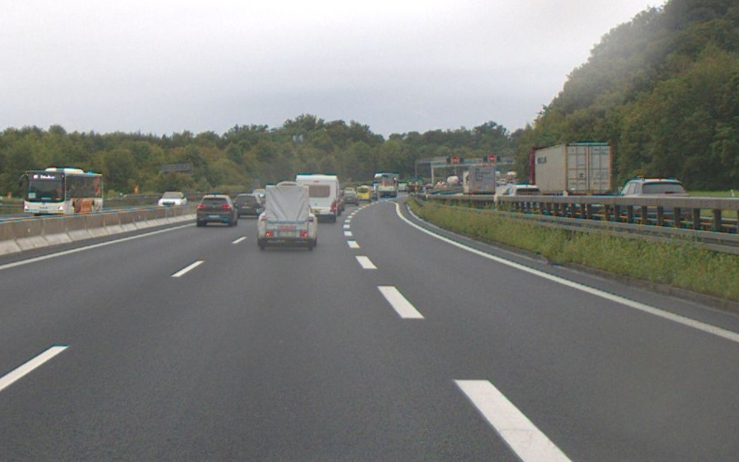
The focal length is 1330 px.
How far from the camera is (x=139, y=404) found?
32.9 feet

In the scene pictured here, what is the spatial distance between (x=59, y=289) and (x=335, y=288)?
4612 mm

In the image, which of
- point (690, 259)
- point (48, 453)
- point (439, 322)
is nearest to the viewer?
point (48, 453)

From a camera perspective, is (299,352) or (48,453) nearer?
(48,453)

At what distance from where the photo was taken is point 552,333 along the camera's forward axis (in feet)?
50.8

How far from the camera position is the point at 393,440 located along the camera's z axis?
868 cm

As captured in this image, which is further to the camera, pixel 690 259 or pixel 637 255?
pixel 637 255

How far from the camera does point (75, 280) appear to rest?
24.0 metres

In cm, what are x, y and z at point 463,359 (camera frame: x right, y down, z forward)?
(90, 117, 1283)

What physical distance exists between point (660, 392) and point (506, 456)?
10.3 feet

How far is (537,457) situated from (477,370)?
4097 mm

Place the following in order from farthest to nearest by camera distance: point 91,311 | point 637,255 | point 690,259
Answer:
point 637,255 → point 690,259 → point 91,311

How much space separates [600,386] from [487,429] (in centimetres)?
241

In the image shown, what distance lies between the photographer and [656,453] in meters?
8.23

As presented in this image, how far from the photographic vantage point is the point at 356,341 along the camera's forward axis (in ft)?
47.0

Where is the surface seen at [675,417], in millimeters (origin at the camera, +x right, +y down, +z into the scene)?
(2170, 1266, 9620)

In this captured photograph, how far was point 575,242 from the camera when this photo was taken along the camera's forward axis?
3266 centimetres

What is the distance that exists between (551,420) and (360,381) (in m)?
2.30

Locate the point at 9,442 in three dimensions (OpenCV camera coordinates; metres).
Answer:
(-2.27, 1.27, 8.34)

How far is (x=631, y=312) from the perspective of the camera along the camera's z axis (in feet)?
60.6

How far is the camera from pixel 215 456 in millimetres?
7819

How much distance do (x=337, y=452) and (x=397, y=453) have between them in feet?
1.18

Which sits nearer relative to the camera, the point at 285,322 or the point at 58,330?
the point at 58,330
